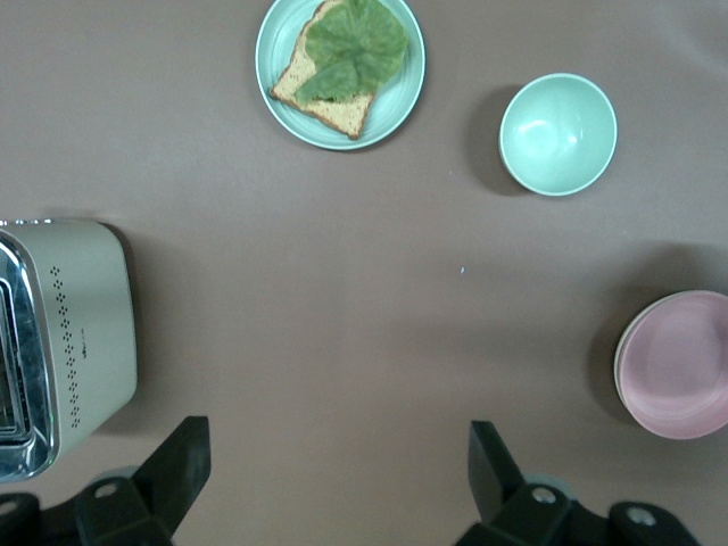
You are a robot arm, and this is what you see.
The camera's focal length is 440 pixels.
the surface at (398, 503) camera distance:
62.2 cm.
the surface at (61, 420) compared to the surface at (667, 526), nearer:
The surface at (667, 526).
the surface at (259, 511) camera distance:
62.3 cm.
